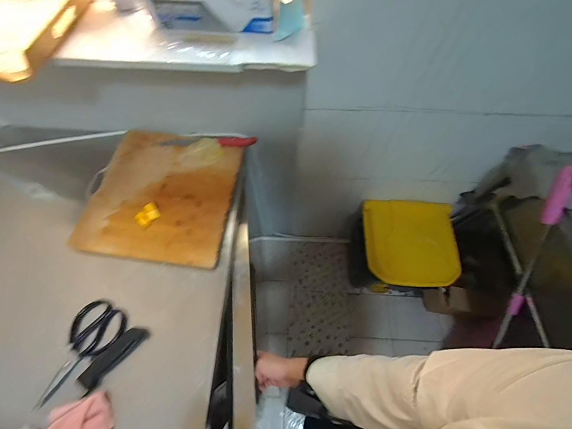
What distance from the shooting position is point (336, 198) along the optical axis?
109.3cm

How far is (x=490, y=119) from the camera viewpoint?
2.061 feet

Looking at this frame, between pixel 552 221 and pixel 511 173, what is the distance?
0.19 metres

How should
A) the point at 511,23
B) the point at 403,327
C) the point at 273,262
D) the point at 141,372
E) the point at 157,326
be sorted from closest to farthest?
the point at 511,23 < the point at 141,372 < the point at 157,326 < the point at 403,327 < the point at 273,262

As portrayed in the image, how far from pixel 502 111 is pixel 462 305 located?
2.609ft

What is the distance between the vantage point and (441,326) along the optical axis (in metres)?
1.18

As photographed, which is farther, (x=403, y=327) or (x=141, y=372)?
(x=403, y=327)

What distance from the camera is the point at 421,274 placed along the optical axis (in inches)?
35.60

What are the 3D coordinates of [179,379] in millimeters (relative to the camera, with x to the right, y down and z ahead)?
(-217, 335, 508)

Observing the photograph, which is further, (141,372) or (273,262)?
(273,262)

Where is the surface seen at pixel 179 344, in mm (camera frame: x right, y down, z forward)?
(-229, 280, 538)

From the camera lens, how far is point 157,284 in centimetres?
55.4

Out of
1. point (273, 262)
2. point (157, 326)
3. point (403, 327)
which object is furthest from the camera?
point (273, 262)

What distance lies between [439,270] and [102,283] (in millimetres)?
1017

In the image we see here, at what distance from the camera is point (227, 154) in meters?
0.65

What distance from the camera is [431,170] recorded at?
0.87 meters

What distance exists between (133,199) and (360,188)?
771 mm

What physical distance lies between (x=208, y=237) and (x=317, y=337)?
0.89 m

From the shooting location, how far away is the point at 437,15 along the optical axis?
43.2cm

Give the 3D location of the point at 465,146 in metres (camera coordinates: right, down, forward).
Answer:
(0.535, -0.203, 0.744)

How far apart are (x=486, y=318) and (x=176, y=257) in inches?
48.66

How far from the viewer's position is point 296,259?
1327 mm

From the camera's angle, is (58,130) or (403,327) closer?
(58,130)
